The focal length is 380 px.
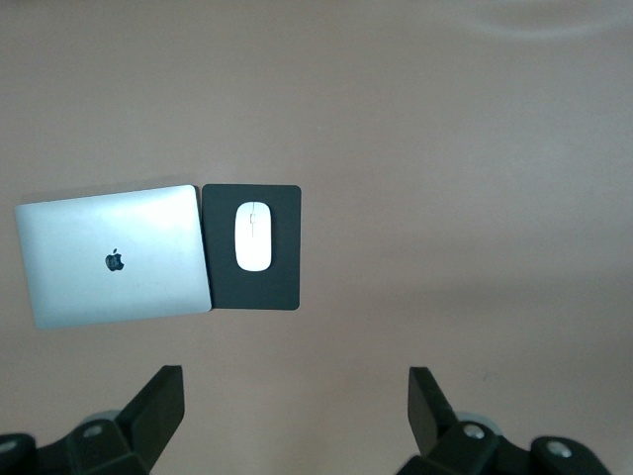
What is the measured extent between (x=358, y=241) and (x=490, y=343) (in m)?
0.286

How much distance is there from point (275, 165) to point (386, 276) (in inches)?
10.22

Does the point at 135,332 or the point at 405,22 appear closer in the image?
the point at 405,22

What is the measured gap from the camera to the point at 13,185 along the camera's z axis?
2.070 ft

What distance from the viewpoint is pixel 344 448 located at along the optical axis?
66.8cm

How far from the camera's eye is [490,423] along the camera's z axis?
2.172ft

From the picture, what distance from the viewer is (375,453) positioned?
0.669m

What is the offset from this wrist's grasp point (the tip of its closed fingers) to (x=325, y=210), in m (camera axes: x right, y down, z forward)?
(0.021, -0.114, 0.470)

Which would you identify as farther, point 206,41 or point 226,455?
point 226,455

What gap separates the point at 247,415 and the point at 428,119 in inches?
23.09

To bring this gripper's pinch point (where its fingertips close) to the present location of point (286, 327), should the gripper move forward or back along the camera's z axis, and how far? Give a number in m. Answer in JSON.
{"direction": "forward", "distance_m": 0.486}

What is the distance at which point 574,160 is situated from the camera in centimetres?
62.7

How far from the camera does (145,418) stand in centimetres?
11.8

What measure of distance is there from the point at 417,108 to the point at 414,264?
25.6 cm

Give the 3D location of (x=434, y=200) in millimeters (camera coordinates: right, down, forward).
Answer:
(190, -68, 633)

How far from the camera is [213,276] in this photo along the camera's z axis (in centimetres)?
64.2

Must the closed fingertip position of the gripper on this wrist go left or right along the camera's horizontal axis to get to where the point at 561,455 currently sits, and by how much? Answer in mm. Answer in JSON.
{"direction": "right", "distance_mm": 69}

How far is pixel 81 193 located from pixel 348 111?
46.2cm

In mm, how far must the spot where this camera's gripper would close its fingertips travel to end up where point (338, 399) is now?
541

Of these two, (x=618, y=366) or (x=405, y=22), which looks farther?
(x=618, y=366)

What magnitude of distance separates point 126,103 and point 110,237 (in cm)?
22.0

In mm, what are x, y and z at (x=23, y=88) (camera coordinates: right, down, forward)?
(-482, -249, 618)

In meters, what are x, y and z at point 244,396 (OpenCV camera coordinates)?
(-0.129, 0.267, 0.660)

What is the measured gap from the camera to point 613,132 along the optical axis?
0.623 m

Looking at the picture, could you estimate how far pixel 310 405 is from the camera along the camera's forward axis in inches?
26.04
